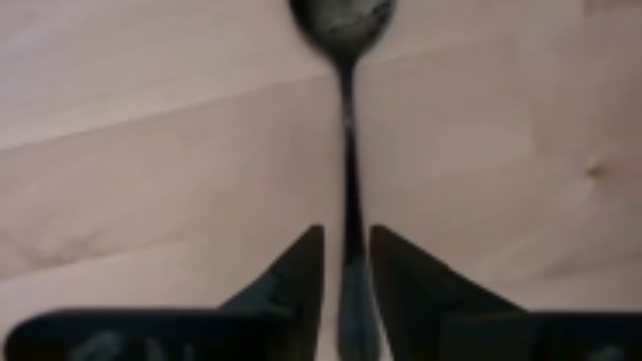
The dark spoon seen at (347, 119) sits 5.1 cm from the gripper's fingertips.
